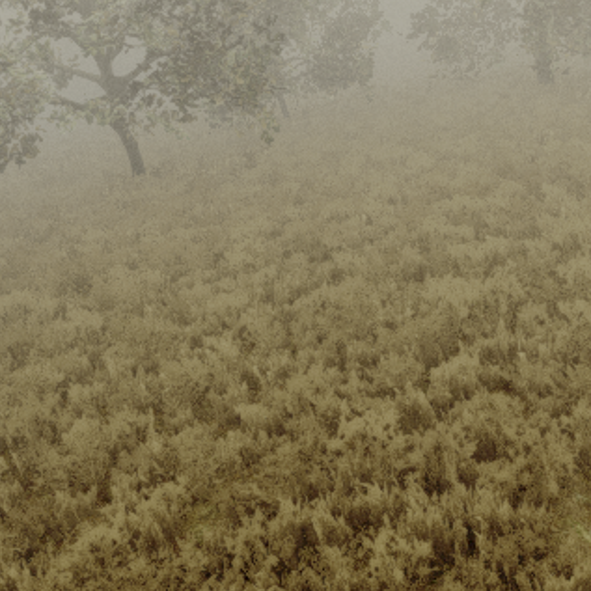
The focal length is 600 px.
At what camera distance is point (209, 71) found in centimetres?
1332

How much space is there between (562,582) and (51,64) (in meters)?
18.4

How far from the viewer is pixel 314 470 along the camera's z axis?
507cm

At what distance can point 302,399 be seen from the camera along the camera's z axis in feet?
20.1

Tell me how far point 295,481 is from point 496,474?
152 centimetres

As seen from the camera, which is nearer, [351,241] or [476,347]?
[476,347]

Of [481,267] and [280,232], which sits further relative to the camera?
[280,232]

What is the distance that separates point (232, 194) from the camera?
44.5 ft

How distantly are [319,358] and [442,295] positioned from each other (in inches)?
63.3

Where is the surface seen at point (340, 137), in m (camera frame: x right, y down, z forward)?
(1.44, -5.16, 18.53)

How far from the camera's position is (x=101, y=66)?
16452 millimetres

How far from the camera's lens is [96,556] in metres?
4.91

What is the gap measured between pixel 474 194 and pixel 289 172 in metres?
5.62

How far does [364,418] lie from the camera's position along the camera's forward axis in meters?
5.22

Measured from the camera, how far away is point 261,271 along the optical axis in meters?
9.07

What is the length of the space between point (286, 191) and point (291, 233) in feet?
9.36

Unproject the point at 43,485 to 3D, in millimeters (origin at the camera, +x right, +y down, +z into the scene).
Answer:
(-2496, 1799, 6370)

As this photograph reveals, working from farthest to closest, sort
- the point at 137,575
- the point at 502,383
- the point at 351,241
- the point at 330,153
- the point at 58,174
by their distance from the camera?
the point at 58,174 → the point at 330,153 → the point at 351,241 → the point at 502,383 → the point at 137,575

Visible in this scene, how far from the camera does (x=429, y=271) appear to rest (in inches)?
354

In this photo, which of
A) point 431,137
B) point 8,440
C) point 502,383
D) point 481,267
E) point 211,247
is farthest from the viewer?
point 431,137

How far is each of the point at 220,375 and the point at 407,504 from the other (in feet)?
8.95

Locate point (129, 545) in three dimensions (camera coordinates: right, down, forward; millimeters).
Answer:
(-1235, 1784, 4870)
